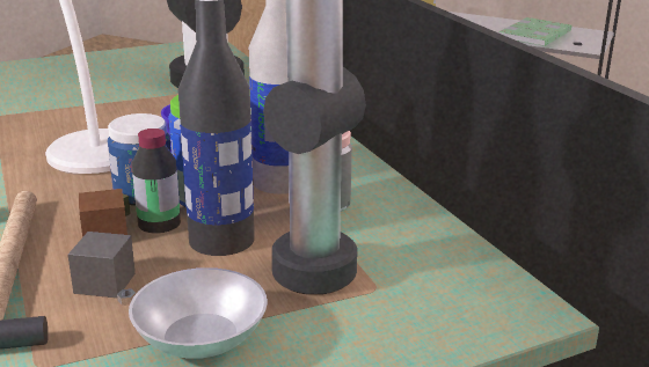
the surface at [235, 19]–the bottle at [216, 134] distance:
573 mm
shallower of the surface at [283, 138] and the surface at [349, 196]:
the surface at [283, 138]
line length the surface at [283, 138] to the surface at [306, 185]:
56 mm
